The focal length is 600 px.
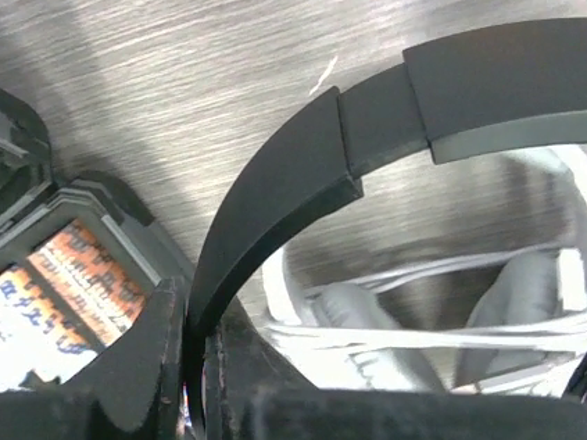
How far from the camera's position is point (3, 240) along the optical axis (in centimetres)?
32.6

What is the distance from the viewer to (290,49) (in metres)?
0.334

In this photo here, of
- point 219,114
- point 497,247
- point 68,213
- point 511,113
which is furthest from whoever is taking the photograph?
point 497,247

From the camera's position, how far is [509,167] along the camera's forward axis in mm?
355

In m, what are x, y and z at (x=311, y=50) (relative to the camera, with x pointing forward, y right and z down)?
(0.334, 0.009, -0.093)

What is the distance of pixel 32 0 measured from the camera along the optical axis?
0.328 meters

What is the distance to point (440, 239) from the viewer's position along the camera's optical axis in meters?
0.374

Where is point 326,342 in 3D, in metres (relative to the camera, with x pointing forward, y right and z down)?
(0.310, 0.016, 0.062)

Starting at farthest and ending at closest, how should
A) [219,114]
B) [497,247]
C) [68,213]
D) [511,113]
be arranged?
1. [497,247]
2. [219,114]
3. [68,213]
4. [511,113]

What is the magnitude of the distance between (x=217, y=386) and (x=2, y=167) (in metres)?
0.276

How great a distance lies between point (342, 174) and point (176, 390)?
39 mm

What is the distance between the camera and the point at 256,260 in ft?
0.316

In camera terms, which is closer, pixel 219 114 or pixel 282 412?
pixel 282 412

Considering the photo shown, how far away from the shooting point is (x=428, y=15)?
32.5cm

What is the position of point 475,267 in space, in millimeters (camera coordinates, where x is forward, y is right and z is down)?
(378, 106, 28)

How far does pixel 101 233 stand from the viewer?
0.327 m

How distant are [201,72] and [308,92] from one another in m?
0.062

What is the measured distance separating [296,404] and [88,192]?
0.307 m

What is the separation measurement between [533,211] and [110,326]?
250 millimetres

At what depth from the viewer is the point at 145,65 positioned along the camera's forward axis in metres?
0.340

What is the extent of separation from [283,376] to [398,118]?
0.040 metres

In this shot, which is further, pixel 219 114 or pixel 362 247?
pixel 362 247

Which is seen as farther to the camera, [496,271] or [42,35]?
[496,271]
